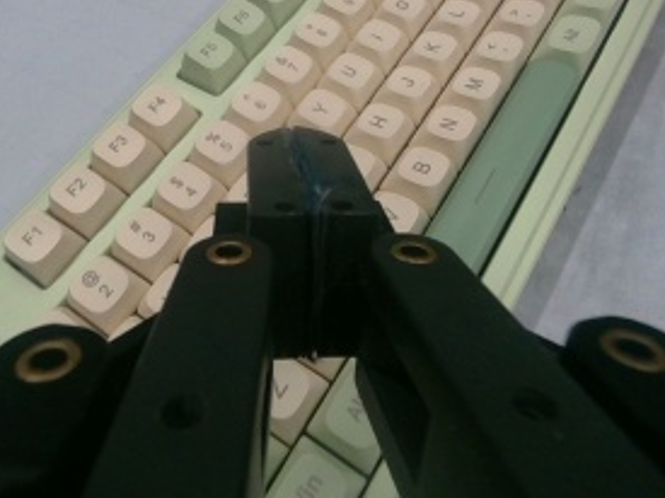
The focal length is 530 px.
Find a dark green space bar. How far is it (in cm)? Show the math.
Position in the image: (472, 218)
Edges: (480, 143), (533, 172)
Size in pixels = √((533 − 480)² + (172 − 143)²) = 60 px
Real size ≈ 1.7 cm
Distance from the camera = focal length × real size ÷ size in pixels = 530 × 1.7 ÷ 60 = 15.0 cm
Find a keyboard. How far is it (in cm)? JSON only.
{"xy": [424, 37], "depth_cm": 18.2}
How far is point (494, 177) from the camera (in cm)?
15.1
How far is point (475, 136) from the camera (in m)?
0.161
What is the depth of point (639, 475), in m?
0.045
